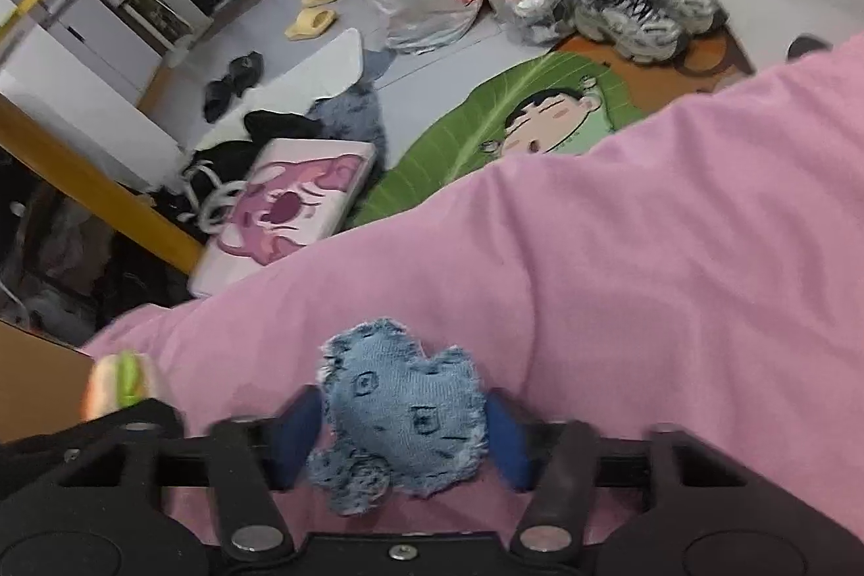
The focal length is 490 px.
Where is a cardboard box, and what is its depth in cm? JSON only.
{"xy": [18, 384], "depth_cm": 19.1}
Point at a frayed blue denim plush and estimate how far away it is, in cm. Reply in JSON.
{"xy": [405, 416], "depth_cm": 15.1}
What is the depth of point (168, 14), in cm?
230.4
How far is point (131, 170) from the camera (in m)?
1.339
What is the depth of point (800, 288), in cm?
10.8
